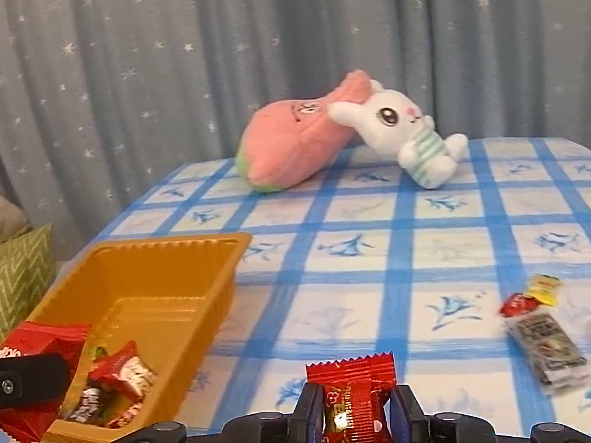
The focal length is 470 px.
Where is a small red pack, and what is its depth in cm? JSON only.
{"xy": [355, 431], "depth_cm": 13.5}
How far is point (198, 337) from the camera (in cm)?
38.5
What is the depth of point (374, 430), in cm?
13.5
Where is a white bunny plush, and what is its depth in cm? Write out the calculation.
Pixel: (390, 123)
Opposite edges: (364, 102), (455, 169)
Size in pixels = sqrt((455 - 364)**2 + (169 - 102)**2) = 113 px
Real size ~ 15.5 cm
Distance = focal length * real size / size in pixels = 470 * 15.5 / 113 = 64.5 cm
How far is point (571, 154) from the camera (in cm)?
73.2
